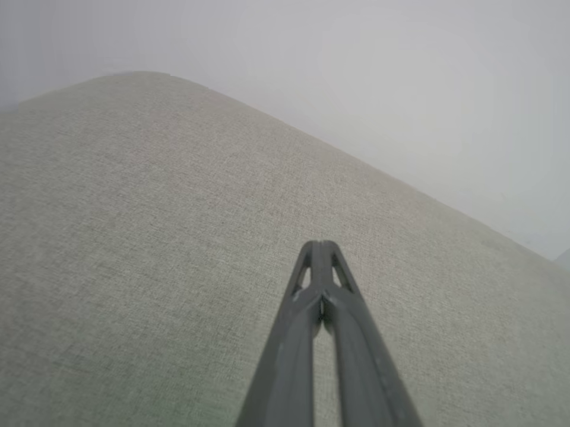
### Camera distance of the spot at column 181, row 338?
Maybe 6.8 inches.

### What is the depth value of the spot at column 398, row 280?
Close to 10.0 inches.

### How far into the scene is the spot at column 301, row 221, counting from the camera?
About 10.6 inches.

